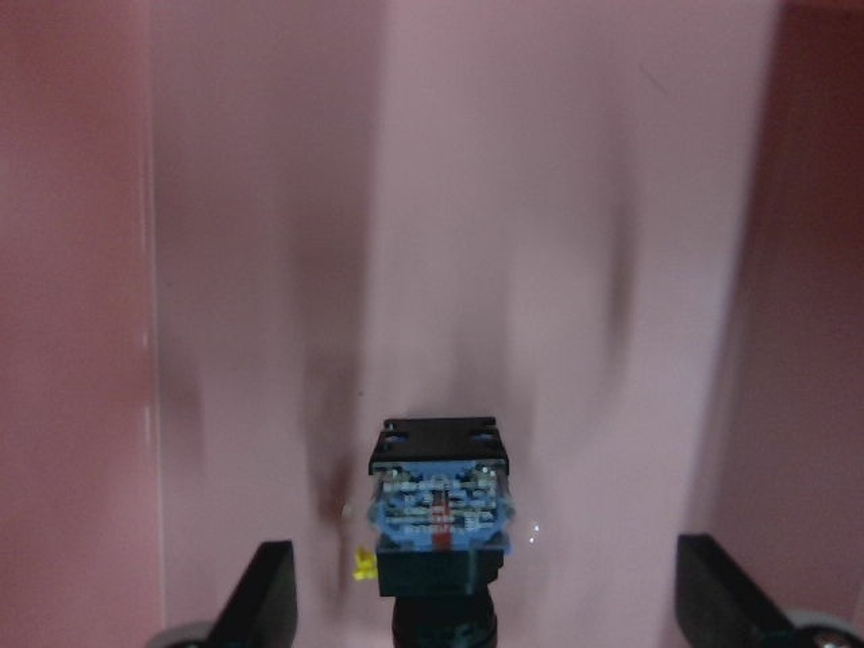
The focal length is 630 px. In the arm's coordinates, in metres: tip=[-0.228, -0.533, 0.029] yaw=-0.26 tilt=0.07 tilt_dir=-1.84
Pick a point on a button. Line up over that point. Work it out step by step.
Button: at (442, 506)
Going straight down, the gripper lands at: (481, 551)
Gap right in the image ≈ -0.010 m
Gap up in the image ≈ 0.015 m
Image right, in the arm's axes = (cos(yaw), sin(yaw)) = (cos(-0.26), sin(-0.26)) = (0.966, -0.257)
Image up, in the arm's axes = (-sin(yaw), cos(yaw)) = (0.257, 0.966)
Move = gap right × image right + gap up × image up = -0.010 × (0.966, -0.257) + 0.015 × (0.257, 0.966) = (-0.006, 0.017) m
Target = tip + move = (-0.228, -0.533) + (-0.006, 0.017) = (-0.234, -0.516) m
Distance to move = √((-0.006)² + 0.017²) = 0.018 m
Lined up to begin with (within 0.02 m)? 0.018 < 0.02, so yes
